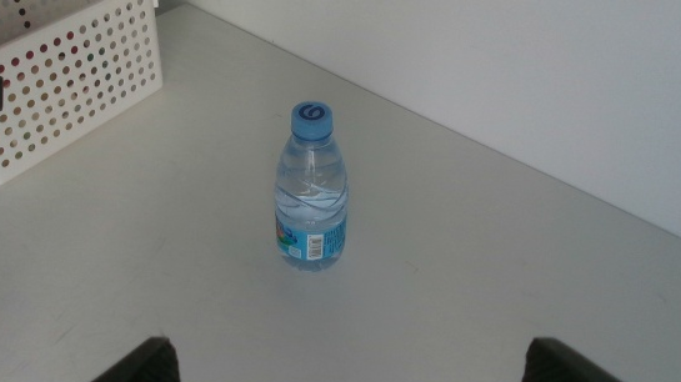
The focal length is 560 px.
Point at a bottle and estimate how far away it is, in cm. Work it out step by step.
Location: (311, 187)
Edges: (275, 186), (346, 186)
Span in pixels = 346 - 275 = 71 px
Real span ≈ 5.9 cm
Distance = focal length * real span / span in pixels = 560 * 5.9 / 71 = 46.5 cm
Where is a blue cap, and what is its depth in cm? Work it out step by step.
Location: (311, 117)
Edges: (291, 121), (331, 121)
Span in pixels = 331 - 291 = 40 px
Real span ≈ 3.0 cm
Distance = focal length * real span / span in pixels = 560 * 3.0 / 40 = 42.0 cm
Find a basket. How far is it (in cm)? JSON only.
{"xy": [71, 51], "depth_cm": 56.7}
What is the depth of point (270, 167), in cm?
63.2
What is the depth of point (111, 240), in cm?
55.2
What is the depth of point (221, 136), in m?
0.665
